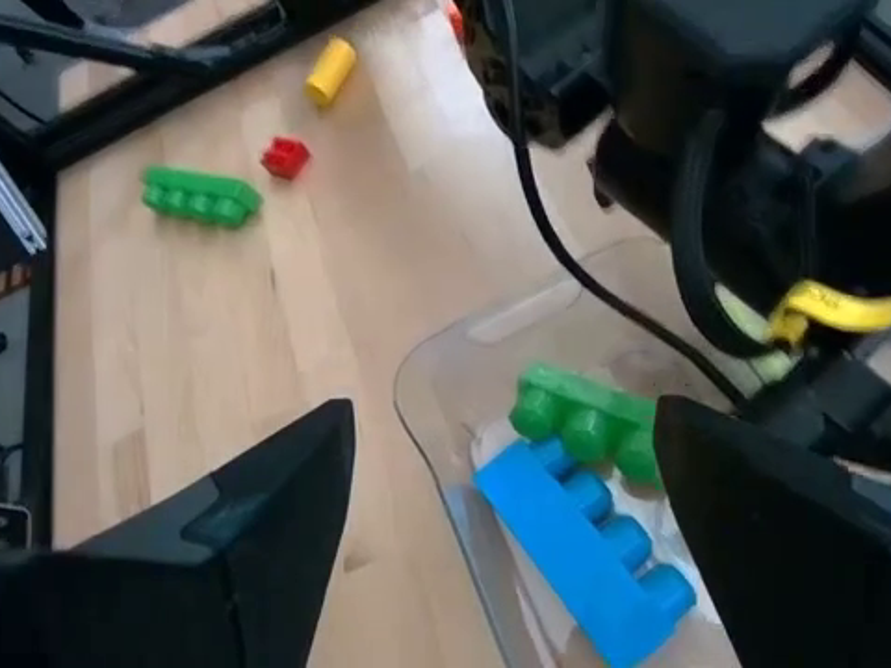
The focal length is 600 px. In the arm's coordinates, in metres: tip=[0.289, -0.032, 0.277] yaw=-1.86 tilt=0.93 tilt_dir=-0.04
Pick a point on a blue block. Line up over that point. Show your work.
Blue block: pixel (585, 546)
Going straight down, the gripper lands at: (618, 596)
Gap right in the picture ~ -0.014 m
Gap up in the picture ~ 0.025 m
Picture right, in the arm's axes = (cos(yaw), sin(yaw)) = (cos(-1.86), sin(-1.86)) = (-0.285, -0.958)
Picture up, in the arm's axes = (-sin(yaw), cos(yaw)) = (0.958, -0.285)
Move = gap right * picture right + gap up * picture up = -0.014 * (-0.285, -0.958) + 0.025 * (0.958, -0.285) = (0.028, 0.006) m
Target = tip + move = (0.289, -0.032) + (0.028, 0.006) = (0.317, -0.026) m
Length of the move = sqrt(0.028**2 + 0.006**2) = 0.029 m
Already lined up (within 0.02 m)? 0.029 >= 0.02, so no
